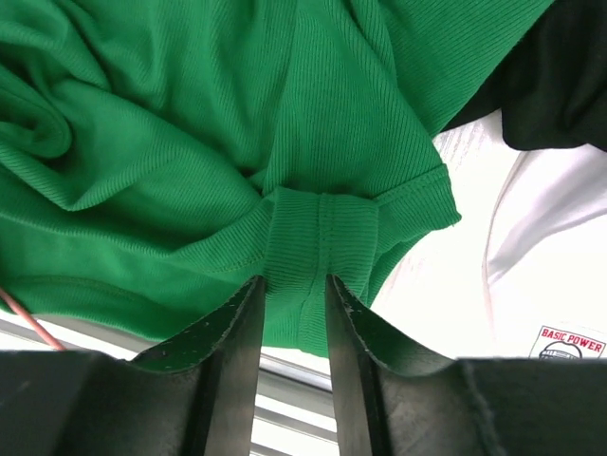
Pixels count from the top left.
depth at the green strap at (321, 233) (cm): 14.8
pixel (239, 17) camera depth (cm): 16.0
camera depth of pixel (481, 323) (cm): 20.4
